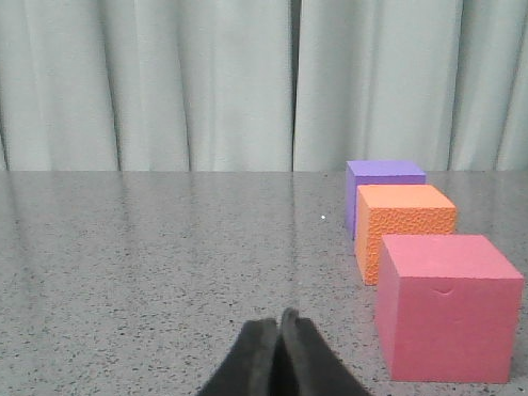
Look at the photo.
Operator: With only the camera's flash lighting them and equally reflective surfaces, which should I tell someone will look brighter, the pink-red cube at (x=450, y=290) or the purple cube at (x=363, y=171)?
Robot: the pink-red cube
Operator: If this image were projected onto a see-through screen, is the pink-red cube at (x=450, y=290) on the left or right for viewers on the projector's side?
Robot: right
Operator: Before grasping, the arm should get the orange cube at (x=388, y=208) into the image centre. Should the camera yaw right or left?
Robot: right
